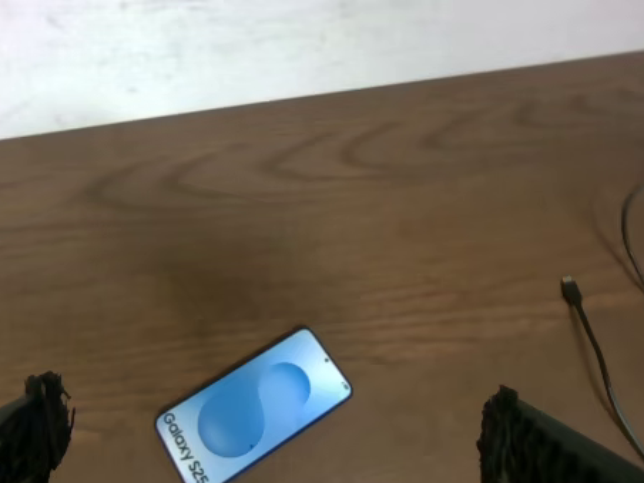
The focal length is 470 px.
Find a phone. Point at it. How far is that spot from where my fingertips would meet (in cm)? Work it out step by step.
Where the fingertips would meet: pixel (267, 420), depth ≈ 9.5 cm
Phone: pixel (227, 426), depth ≈ 37.9 cm
Ahead = object depth − fingertip depth = 37.9 − 9.5 = 28.4 cm
Right of the fingertips ≈ -3.6 cm
Down from the fingertips ≈ 10.6 cm
Straight-line distance = √(ahead² + right² + down²) = √(28.4² + (-3.6)² + 10.6²) = 30.5 cm
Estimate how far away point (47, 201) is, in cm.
48.9
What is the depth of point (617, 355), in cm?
43.7
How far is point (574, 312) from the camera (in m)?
0.457
